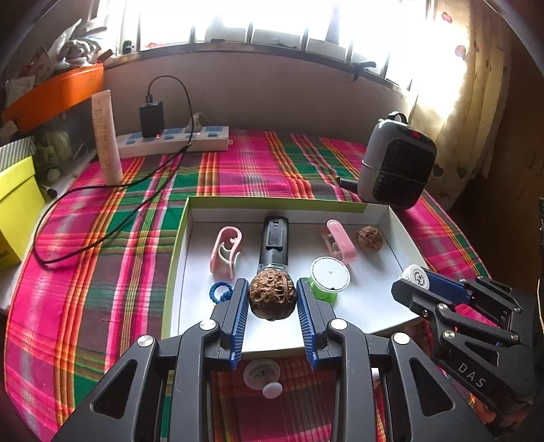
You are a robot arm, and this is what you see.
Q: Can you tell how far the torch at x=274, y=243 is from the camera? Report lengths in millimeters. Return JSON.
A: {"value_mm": 184}
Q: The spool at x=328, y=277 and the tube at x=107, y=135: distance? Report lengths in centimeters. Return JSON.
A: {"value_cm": 32.1}
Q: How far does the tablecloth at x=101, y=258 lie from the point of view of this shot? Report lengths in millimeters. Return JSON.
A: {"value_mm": 166}
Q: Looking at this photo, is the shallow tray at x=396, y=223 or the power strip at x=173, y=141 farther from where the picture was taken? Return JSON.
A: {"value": "power strip"}
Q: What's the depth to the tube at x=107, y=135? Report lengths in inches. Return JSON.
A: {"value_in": 7.9}
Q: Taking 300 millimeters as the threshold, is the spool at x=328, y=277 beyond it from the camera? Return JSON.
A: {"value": false}
